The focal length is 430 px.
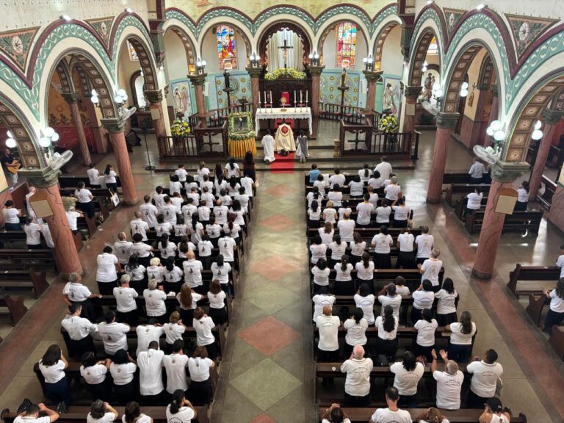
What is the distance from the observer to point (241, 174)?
15812mm

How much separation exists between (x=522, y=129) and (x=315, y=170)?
618 cm

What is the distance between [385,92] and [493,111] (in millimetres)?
6948

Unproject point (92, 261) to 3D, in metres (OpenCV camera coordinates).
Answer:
(-5.30, 1.39, 12.11)

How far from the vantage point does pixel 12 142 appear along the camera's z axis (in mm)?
11359

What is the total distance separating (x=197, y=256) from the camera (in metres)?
10.6

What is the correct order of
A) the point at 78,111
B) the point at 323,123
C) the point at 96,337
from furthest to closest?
the point at 323,123, the point at 78,111, the point at 96,337

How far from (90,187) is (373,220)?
9877 millimetres

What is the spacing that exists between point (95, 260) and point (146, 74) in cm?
870

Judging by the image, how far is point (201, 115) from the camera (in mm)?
22156

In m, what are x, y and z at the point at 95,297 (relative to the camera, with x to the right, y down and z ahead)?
(-3.85, 1.79, 8.94)

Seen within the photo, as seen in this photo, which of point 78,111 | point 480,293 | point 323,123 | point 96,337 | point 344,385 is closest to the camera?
point 344,385

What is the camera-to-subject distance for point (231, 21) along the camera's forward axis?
20844mm

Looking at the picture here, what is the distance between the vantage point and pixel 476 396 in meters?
6.80

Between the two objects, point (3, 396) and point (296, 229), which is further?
point (296, 229)

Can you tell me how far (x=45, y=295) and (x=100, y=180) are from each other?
17.3ft

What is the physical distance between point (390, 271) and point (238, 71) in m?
18.9

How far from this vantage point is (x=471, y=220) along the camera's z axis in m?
12.7

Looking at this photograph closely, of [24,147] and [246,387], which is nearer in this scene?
[246,387]

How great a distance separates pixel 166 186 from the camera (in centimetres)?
1655

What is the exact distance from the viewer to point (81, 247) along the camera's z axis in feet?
41.5

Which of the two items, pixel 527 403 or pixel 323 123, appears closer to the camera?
pixel 527 403

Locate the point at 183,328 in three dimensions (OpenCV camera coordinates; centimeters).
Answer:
(-170, 202, 743)
